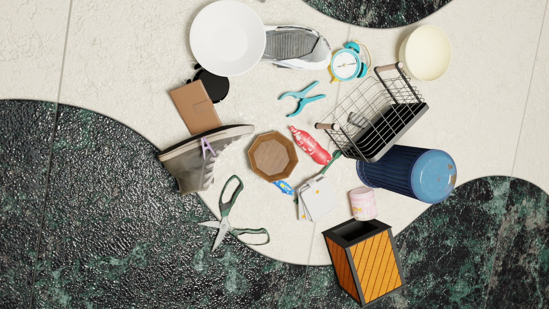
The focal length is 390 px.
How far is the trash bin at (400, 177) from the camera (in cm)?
100.8
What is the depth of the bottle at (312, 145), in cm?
103.4
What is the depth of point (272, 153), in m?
0.992
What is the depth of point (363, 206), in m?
1.055
